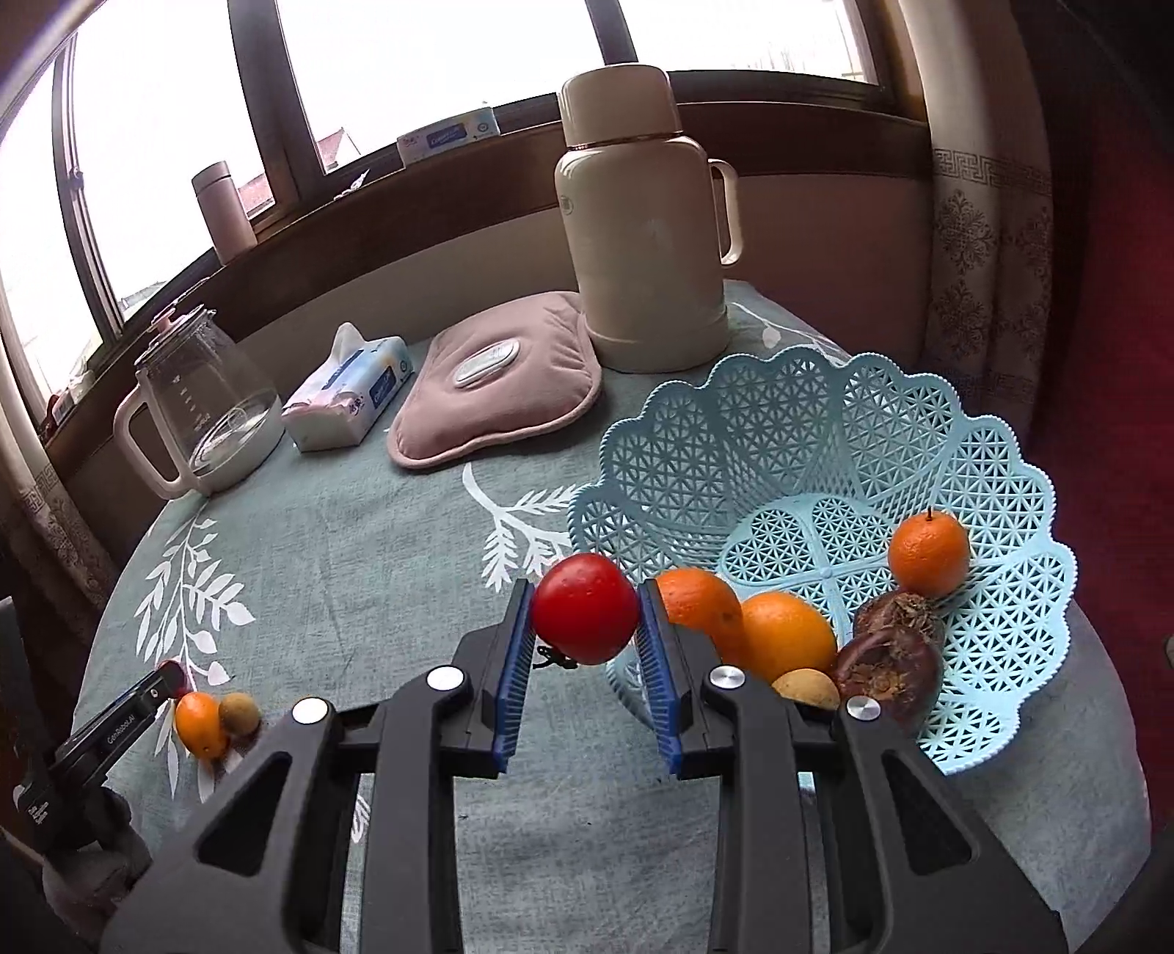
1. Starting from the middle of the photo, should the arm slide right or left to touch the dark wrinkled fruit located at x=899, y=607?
Right.
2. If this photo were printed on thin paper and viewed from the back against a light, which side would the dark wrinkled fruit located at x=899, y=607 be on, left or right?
Left.
